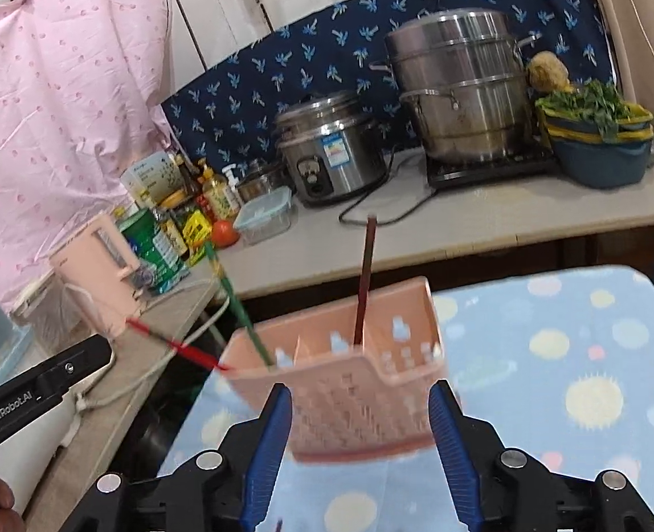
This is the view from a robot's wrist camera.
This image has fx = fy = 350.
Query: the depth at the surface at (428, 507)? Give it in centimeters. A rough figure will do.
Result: 24cm
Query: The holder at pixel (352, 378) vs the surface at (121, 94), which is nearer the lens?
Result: The holder at pixel (352, 378)
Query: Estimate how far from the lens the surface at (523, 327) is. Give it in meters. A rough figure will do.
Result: 0.37m
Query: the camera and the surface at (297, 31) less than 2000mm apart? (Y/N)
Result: Y
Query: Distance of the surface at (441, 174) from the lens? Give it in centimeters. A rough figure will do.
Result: 69cm
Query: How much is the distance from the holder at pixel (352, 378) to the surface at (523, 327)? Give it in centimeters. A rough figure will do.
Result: 24cm
